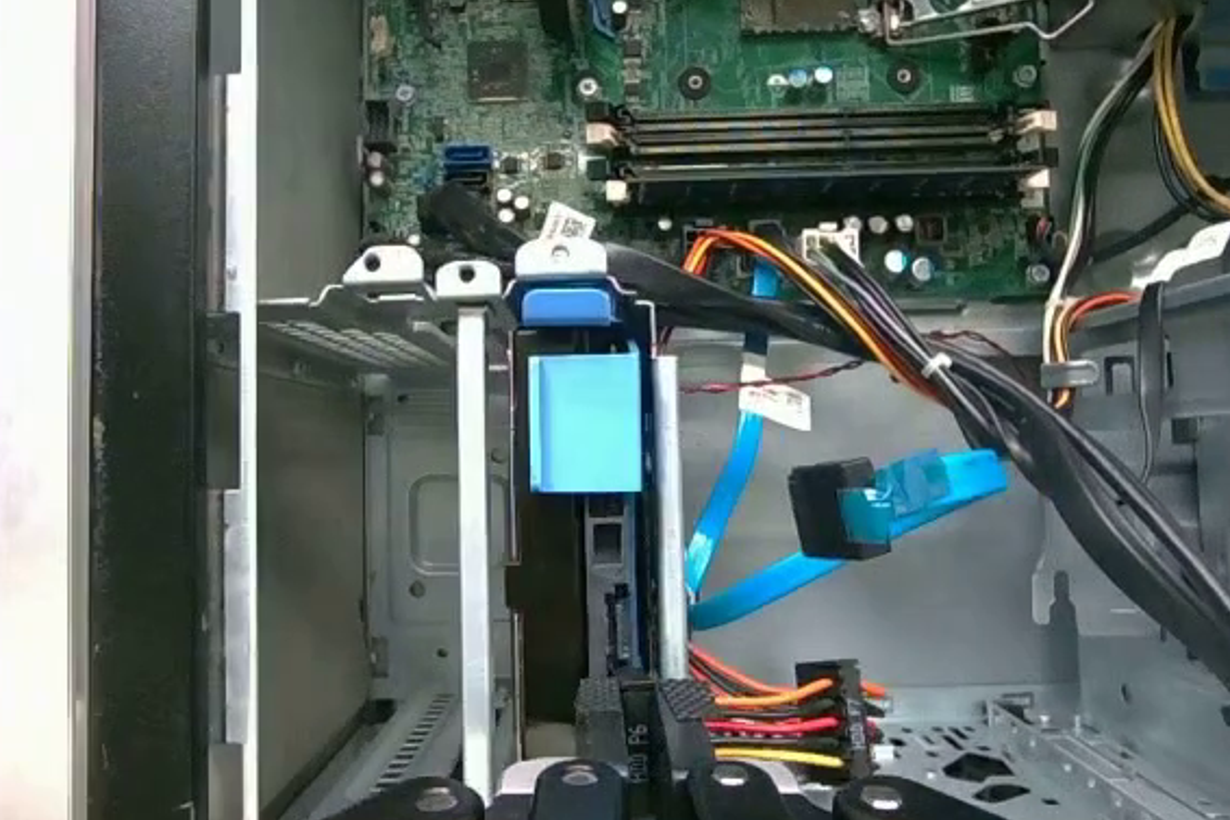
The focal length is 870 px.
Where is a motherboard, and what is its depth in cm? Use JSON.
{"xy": [624, 46], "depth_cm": 30.9}
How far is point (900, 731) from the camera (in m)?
0.295
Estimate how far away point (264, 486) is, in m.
0.221
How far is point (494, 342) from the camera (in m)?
0.172
